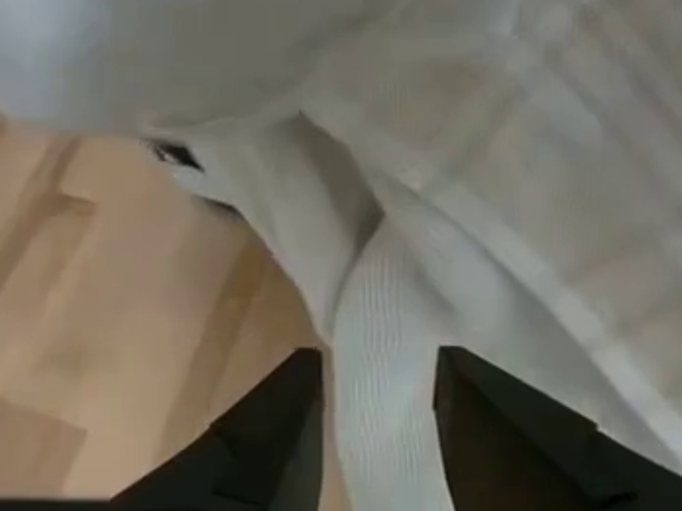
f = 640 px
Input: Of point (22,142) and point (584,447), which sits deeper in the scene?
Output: point (22,142)
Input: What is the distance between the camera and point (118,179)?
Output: 32 cm
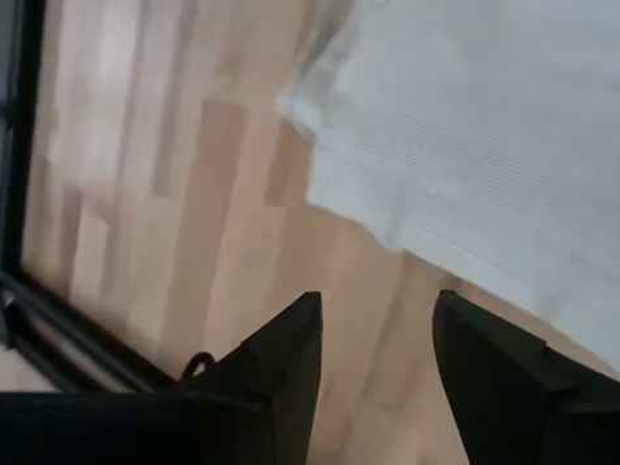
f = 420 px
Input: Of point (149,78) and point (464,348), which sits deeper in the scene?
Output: point (149,78)
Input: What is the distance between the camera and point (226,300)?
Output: 31 cm
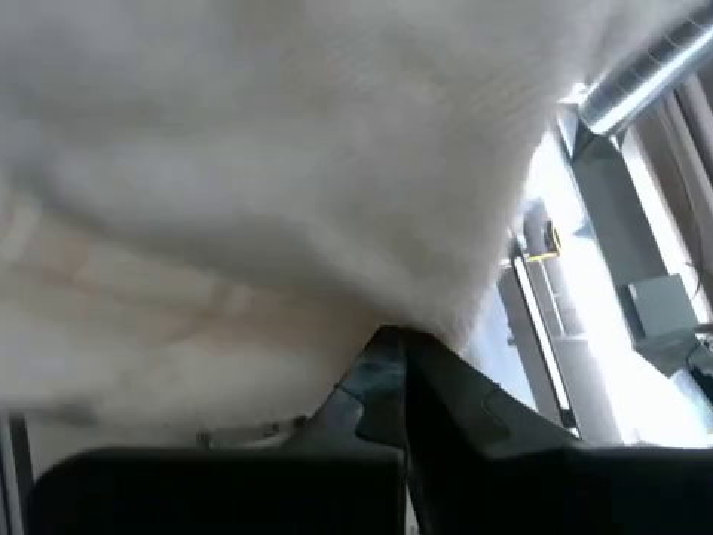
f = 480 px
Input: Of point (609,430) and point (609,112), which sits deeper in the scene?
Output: point (609,430)
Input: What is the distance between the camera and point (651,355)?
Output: 274 cm
